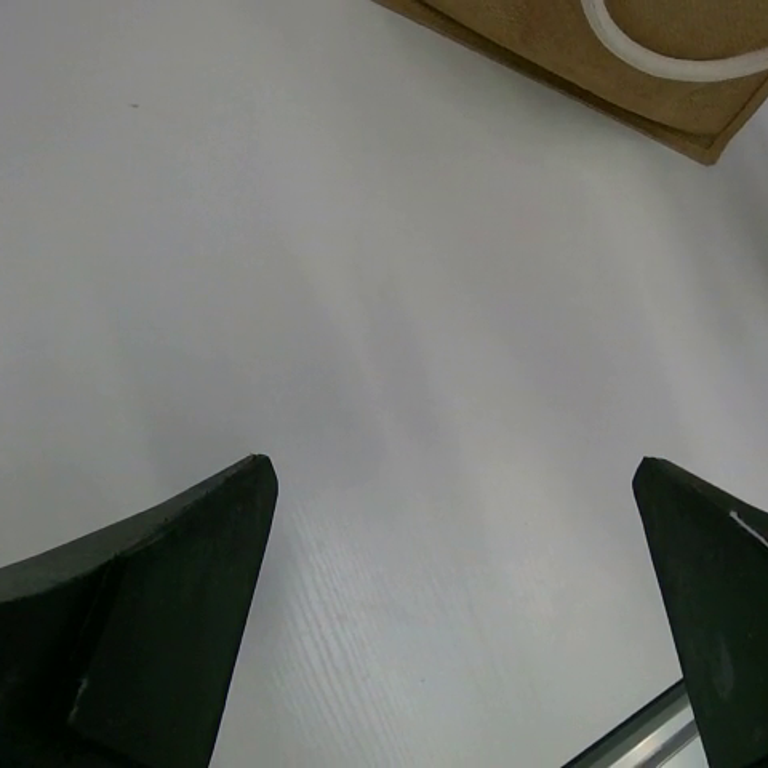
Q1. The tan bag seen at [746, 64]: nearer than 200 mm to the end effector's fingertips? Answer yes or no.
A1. No

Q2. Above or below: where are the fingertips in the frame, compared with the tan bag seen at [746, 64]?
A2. Below

